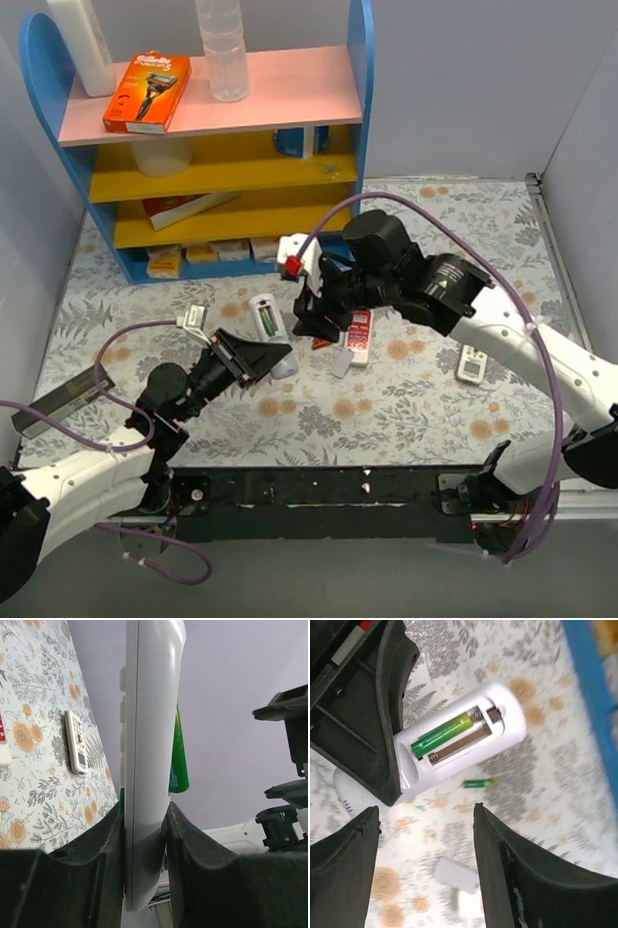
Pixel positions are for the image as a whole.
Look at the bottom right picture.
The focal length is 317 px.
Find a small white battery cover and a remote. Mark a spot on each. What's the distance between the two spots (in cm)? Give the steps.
Small white battery cover: at (454, 873), depth ≈ 40.4 cm
Remote: at (493, 736), depth ≈ 20.4 cm
Difference across the image ≈ 15.3 cm
Depth difference = 40.4 - 20.4 = 20.0 cm
Straight-line distance = sqrt(difference across the image^2 + depth difference^2) = sqrt(15.3^2 + 20.0^2) = 25.2 cm
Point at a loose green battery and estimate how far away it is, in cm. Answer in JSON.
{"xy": [480, 783], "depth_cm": 42.2}
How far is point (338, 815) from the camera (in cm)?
40.9
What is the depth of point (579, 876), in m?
0.07
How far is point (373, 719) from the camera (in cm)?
20.6
